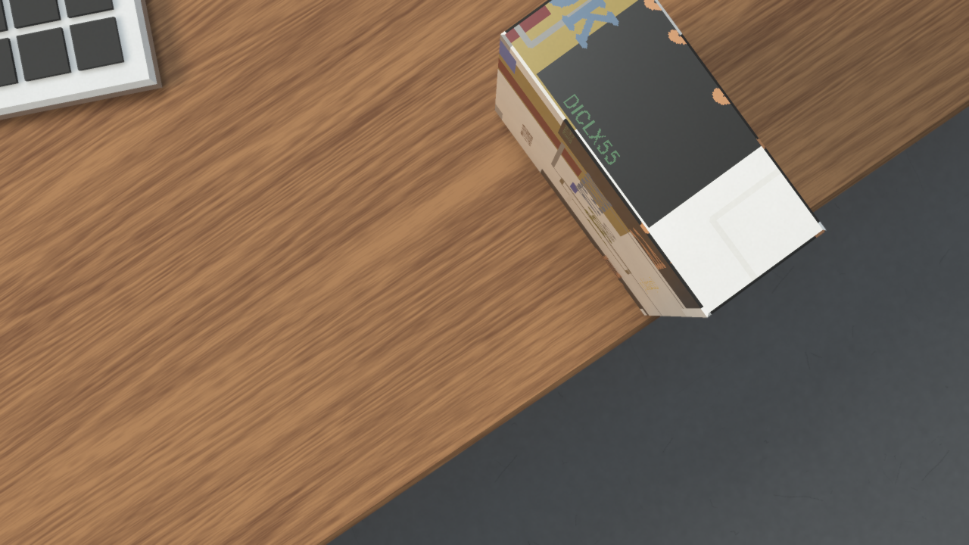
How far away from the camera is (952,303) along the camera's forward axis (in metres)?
1.435

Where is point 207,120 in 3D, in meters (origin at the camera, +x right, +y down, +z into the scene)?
(-0.100, -0.055, 0.619)

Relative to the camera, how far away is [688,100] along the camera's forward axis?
447mm

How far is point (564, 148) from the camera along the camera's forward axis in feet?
1.610

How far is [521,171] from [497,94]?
0.057 meters

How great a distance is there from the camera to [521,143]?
0.607 meters

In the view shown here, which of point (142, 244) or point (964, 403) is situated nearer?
point (142, 244)

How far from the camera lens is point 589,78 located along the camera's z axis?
44.7cm

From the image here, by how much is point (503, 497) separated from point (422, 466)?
2.702 ft

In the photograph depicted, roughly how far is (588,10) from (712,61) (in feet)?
0.595

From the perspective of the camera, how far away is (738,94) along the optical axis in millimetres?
619

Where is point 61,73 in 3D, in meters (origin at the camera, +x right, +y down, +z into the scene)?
(-0.148, -0.070, 0.602)

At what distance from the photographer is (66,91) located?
605mm

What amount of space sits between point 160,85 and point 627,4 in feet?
0.740

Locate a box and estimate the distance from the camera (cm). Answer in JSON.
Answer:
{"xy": [648, 153], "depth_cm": 44.6}

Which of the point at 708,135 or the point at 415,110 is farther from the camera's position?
the point at 415,110

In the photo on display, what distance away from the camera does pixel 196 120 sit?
24.36 inches

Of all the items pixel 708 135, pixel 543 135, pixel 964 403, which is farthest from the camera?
pixel 964 403
